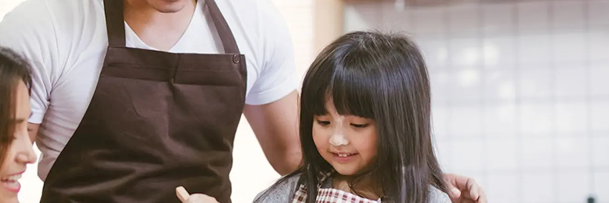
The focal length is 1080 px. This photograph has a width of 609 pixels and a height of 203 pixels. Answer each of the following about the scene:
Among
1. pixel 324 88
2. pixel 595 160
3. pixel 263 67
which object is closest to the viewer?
pixel 324 88

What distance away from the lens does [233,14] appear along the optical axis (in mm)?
1800

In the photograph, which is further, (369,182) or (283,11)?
(283,11)

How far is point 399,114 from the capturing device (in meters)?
1.48

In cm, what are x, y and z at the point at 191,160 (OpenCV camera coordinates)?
(-18, 10, 173)

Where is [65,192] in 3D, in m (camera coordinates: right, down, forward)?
(-0.38, 0.14, 1.69)

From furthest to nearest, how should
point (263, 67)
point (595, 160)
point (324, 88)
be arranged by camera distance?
point (595, 160) > point (263, 67) > point (324, 88)

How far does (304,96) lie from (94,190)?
388 mm

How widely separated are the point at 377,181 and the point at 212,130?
1.17 ft

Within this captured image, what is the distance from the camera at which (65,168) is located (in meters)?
1.69

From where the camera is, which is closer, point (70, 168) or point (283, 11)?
point (70, 168)

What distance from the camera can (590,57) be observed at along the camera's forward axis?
3362 millimetres

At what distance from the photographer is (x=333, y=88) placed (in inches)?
58.0

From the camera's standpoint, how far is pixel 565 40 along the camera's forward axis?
3381 millimetres

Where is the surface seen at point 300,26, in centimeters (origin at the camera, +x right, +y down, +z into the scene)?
(-2, -24, 346)

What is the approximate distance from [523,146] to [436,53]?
394 mm

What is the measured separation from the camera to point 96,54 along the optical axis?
166 cm

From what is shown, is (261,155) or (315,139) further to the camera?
(261,155)

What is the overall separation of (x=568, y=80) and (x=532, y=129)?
18 cm

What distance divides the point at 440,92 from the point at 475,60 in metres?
0.14

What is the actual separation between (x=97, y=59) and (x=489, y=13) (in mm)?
2000

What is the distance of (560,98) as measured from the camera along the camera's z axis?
11.1ft

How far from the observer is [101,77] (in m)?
1.65
